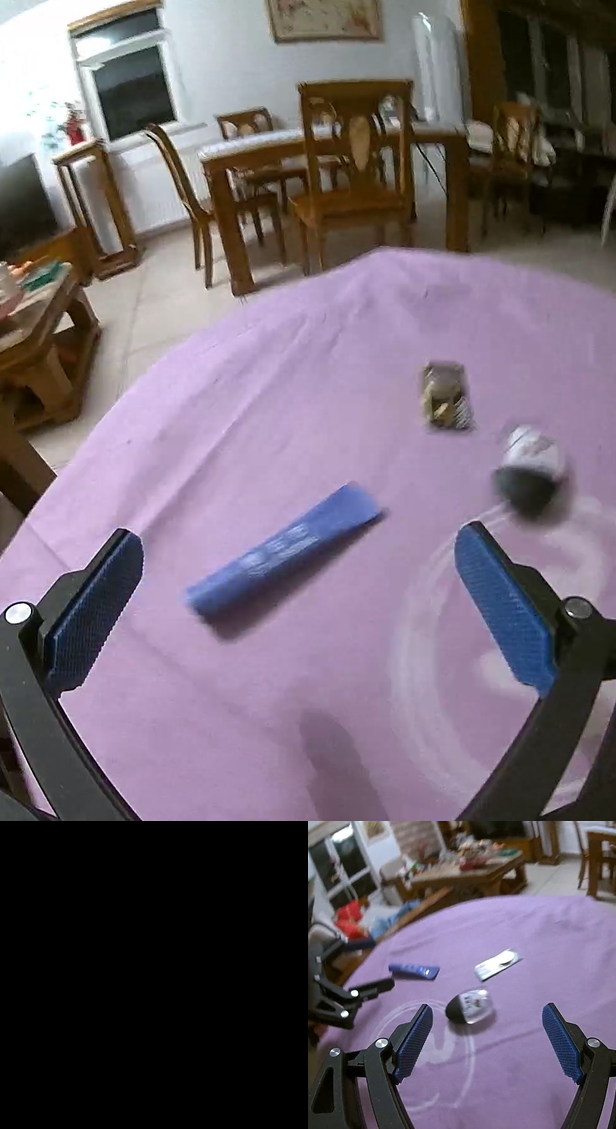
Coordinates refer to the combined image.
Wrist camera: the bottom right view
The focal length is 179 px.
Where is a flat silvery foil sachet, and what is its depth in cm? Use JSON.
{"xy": [498, 963], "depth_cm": 22.8}
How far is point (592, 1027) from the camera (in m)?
0.138
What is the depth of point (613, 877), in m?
1.773
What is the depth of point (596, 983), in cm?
16.7
